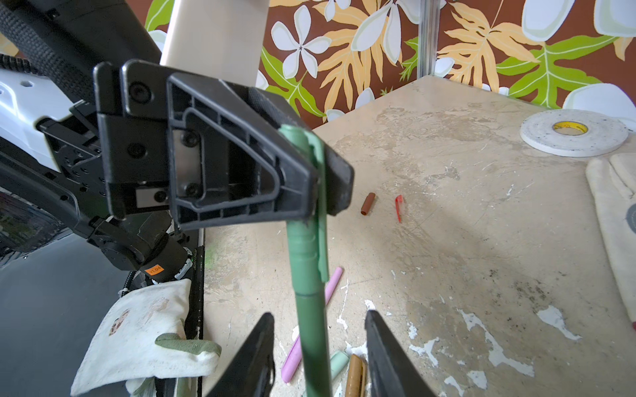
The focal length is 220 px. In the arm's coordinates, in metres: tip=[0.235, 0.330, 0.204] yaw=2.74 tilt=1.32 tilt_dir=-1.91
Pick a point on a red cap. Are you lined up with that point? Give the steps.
Red cap: at (398, 207)
Spot straight below the gripper: (318, 325)
Error right in the image ~ 0.091 m
Error up in the image ~ 0.224 m
Image right, in the arm's axes = (cos(yaw), sin(yaw)) = (cos(2.74), sin(2.74)) = (-0.920, 0.391)
Image up, in the arm's axes = (-sin(yaw), cos(yaw)) = (-0.391, -0.920)
Move = error right * image right + error up * image up = 0.091 * (-0.920, 0.391) + 0.224 * (-0.391, -0.920) = (-0.171, -0.170) m
Goal = tip + move = (0.235, 0.330) + (-0.171, -0.170) = (0.064, 0.160) m
Distance to move = sqrt((-0.171)**2 + (-0.170)**2) = 0.241 m
Lined up (within 0.02 m)? 0.241 >= 0.02, so no
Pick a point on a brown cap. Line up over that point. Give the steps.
Brown cap: at (368, 203)
Spot straight below the gripper: (318, 325)
Error right in the image ~ 0.045 m
Error up in the image ~ 0.240 m
Image right, in the arm's axes = (cos(yaw), sin(yaw)) = (cos(2.74), sin(2.74)) = (-0.920, 0.391)
Image up, in the arm's axes = (-sin(yaw), cos(yaw)) = (-0.391, -0.920)
Move = error right * image right + error up * image up = 0.045 * (-0.920, 0.391) + 0.240 * (-0.391, -0.920) = (-0.135, -0.203) m
Goal = tip + move = (0.235, 0.330) + (-0.135, -0.203) = (0.100, 0.127) m
Distance to move = sqrt((-0.135)**2 + (-0.203)**2) = 0.244 m
Already lined up (within 0.02 m)? 0.244 >= 0.02, so no
